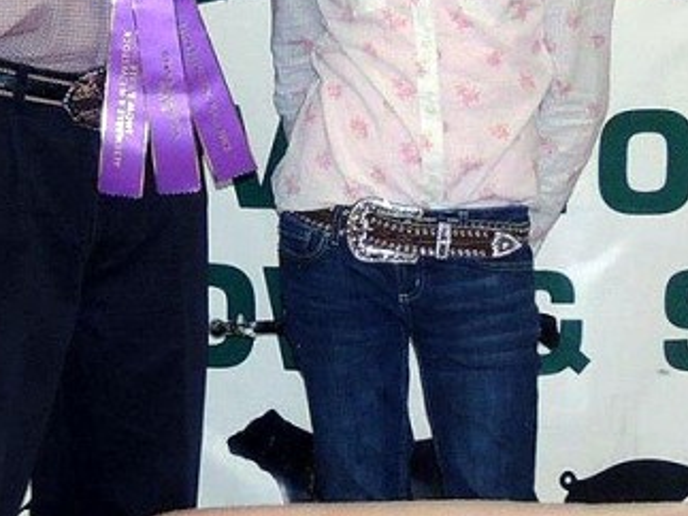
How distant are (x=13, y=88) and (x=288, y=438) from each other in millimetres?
1043

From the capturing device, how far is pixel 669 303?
10.7ft

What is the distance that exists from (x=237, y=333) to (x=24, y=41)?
93cm

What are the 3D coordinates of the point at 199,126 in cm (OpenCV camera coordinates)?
(-19, -17, 258)

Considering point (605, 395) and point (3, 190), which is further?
point (605, 395)

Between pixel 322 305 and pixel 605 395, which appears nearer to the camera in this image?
pixel 322 305

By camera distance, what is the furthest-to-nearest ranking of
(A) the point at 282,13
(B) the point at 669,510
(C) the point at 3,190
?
(A) the point at 282,13 → (C) the point at 3,190 → (B) the point at 669,510

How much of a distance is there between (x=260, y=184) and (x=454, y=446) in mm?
735

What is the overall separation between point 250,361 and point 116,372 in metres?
0.80

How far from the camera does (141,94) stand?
7.97 feet

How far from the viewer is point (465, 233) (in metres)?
2.61

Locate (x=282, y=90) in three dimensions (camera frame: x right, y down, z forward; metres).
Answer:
(-0.09, -0.24, 2.83)

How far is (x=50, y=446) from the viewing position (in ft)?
8.32

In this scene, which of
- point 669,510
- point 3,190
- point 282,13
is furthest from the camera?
point 282,13

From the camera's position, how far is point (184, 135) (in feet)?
8.12

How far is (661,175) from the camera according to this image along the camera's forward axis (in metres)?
3.23

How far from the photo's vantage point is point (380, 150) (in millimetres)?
2621

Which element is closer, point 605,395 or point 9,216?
point 9,216

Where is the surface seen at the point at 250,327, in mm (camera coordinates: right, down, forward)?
(-155, 115, 3230)

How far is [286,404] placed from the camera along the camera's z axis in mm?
3251

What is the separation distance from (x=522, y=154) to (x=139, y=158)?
56 cm

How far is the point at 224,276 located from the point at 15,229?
91 cm

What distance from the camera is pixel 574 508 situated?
1749 mm
